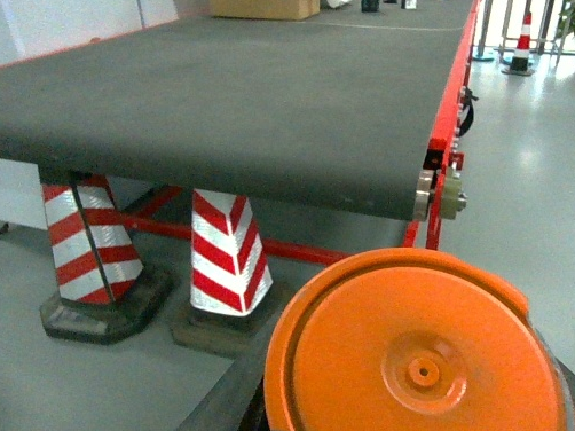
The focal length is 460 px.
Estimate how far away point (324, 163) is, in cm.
77.0
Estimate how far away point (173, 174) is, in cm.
84.8
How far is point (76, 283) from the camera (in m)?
1.439
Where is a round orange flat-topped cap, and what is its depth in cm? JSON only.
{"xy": [411, 374], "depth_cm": 6.5}
